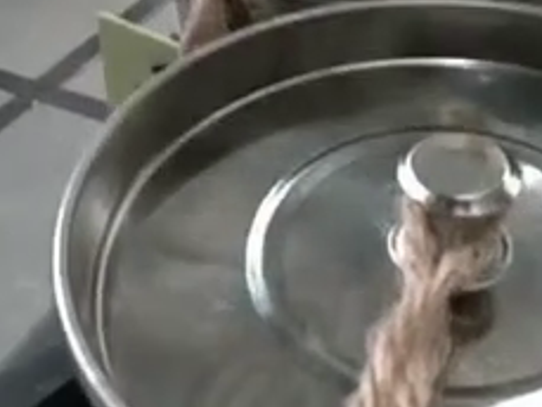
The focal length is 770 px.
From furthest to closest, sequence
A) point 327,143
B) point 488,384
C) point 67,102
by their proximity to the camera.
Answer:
point 67,102 → point 327,143 → point 488,384

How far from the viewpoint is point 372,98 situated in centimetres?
11.2

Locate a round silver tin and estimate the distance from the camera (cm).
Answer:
(453,311), 8.6 cm

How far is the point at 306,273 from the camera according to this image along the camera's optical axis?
93 millimetres

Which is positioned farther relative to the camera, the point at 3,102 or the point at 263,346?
the point at 3,102

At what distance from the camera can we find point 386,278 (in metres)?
0.09

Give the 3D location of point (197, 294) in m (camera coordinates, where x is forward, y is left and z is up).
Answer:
(0.093, 0.008, -0.011)

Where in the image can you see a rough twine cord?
[382, 396]

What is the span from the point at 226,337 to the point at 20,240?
163.0 centimetres

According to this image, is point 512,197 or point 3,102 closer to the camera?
point 512,197

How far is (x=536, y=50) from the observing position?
4.25 inches

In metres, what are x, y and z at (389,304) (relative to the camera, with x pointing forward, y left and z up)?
(0.088, -0.014, -0.012)

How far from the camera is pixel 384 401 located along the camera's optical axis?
0.250ft

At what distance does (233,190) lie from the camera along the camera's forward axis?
0.10 metres

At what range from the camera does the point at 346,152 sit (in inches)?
4.20

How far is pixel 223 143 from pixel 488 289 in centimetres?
4.3

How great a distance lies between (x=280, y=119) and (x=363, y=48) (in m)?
0.02

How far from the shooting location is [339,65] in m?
0.11
